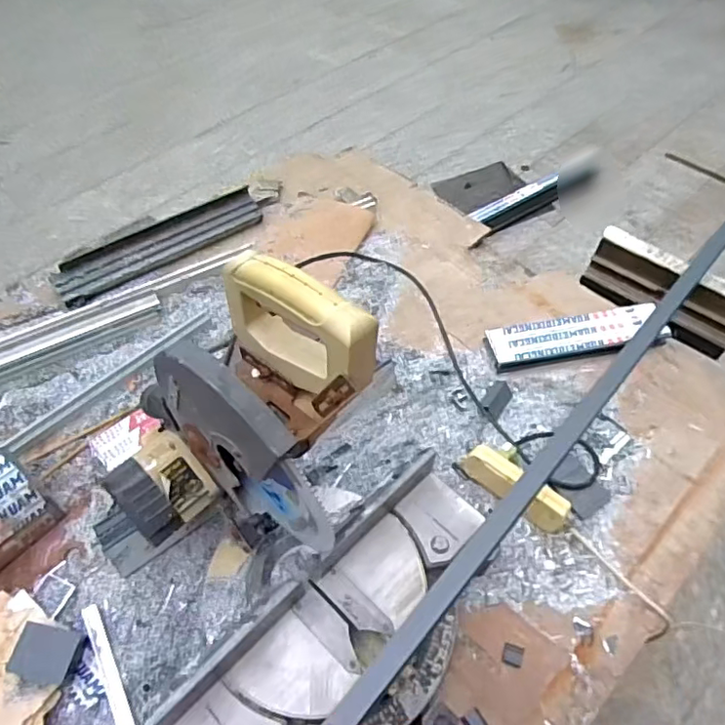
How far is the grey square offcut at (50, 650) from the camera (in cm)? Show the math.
Edges: (59, 625), (32, 686)
Real size ≈ 8.8 cm
Size in pixels = √((59 - 32)² + (686 - 625)²) = 67 px
Focal length ≈ 580 px
Depth = focal length × real size / size in pixels = 580 × 8.8 / 67 = 76.2 cm
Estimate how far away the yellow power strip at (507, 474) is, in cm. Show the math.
Edges: (468, 452), (568, 525)
Real size ≈ 18.9 cm
Size in pixels = √((568 - 468)² + (525 - 452)²) = 124 px
Depth = focal length × real size / size in pixels = 580 × 18.9 / 124 = 88.4 cm
